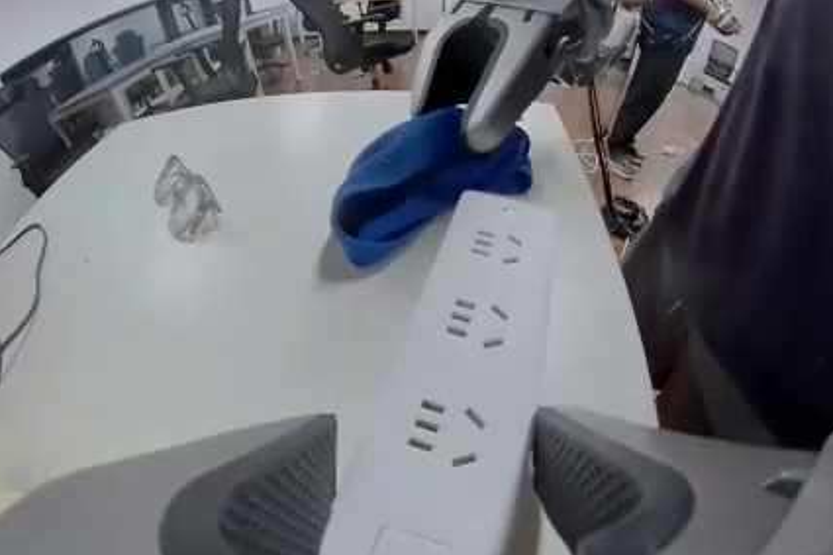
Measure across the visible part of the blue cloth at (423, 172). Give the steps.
Real size ≈ 6.1 cm
Edges: (401, 124), (442, 210)
Size in pixels = √((442 - 401)² + (210 - 124)²) = 95 px
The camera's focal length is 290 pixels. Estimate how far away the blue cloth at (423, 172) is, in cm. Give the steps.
Depth = focal length × real size / size in pixels = 290 × 6.1 / 95 = 18.6 cm
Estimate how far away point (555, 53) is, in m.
0.152
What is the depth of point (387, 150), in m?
0.170
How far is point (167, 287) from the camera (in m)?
0.161
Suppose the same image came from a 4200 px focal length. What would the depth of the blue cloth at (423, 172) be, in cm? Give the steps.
Depth = focal length × real size / size in pixels = 4200 × 6.1 / 95 = 269.7 cm
